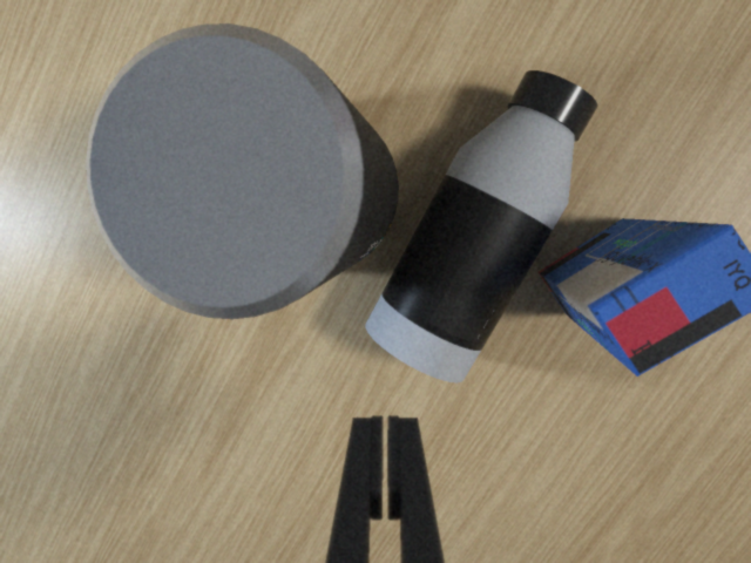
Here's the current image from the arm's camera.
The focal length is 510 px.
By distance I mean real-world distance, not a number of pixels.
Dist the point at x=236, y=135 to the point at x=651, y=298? 11.8 centimetres
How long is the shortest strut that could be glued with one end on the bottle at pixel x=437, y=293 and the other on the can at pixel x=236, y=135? 1.1 centimetres
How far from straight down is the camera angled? 11°
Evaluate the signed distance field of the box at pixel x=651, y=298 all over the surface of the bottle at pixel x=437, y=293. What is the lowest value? 0.9 centimetres
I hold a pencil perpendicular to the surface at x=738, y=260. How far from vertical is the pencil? 0°
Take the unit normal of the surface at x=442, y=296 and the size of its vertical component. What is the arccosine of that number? 7°
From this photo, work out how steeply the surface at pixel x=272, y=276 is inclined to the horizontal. 0°
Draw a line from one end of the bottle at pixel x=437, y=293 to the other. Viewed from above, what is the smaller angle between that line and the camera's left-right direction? 62°
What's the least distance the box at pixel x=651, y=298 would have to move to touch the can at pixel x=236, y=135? 6.8 centimetres
